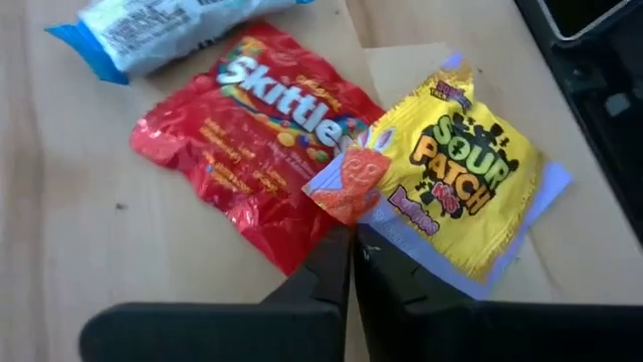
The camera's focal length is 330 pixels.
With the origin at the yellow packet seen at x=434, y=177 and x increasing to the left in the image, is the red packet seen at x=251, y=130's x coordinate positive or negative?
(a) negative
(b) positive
(b)
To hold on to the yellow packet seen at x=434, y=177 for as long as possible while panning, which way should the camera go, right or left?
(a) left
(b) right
(b)
